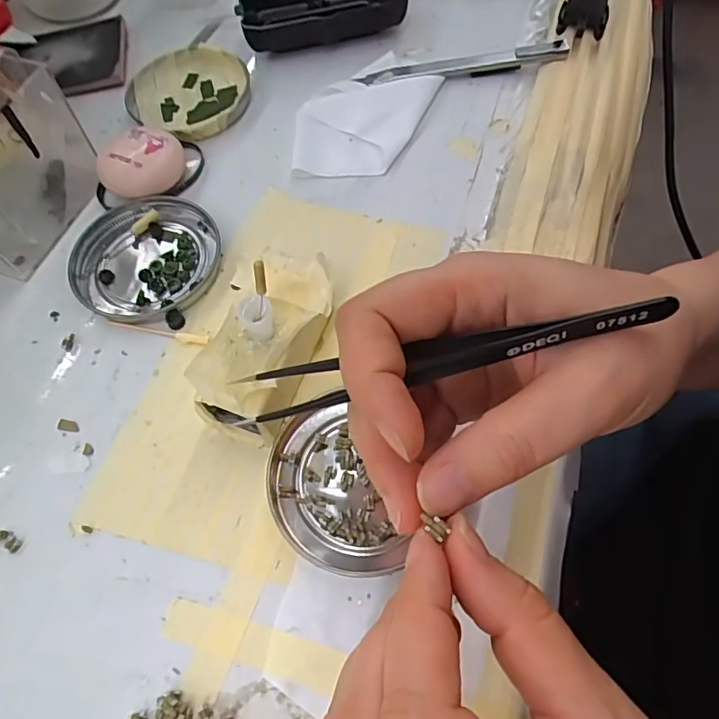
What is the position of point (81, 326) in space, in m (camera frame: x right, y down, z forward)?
(-0.143, -0.017, 0.278)

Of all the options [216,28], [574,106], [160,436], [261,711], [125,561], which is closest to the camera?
[261,711]

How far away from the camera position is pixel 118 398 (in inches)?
10.30

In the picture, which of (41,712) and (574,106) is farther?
(574,106)

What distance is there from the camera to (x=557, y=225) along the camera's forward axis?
0.290 meters

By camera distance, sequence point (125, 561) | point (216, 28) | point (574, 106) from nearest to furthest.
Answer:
point (125, 561) < point (574, 106) < point (216, 28)

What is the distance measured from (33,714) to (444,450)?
190mm

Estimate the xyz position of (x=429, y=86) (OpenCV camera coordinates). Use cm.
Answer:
(4.4, -17.2, 34.0)

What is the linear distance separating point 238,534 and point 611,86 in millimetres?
332

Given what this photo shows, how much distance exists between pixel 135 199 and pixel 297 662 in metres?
0.253

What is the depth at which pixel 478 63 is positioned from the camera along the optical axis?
34.1cm

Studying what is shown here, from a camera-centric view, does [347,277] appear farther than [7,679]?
Yes

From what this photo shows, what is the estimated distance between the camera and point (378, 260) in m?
0.290

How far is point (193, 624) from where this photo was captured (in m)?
0.214

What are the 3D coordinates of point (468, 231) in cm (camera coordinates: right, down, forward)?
(5.9, -6.9, 29.2)

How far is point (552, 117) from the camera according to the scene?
12.48 inches

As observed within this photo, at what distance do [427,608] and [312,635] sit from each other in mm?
102

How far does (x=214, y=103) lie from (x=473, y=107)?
167 millimetres

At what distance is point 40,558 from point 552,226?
0.957 feet

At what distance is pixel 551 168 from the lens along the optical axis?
0.303 metres

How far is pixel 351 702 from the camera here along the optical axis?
12.7cm

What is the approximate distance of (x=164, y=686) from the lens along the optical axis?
205 millimetres

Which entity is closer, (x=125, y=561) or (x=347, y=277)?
(x=125, y=561)
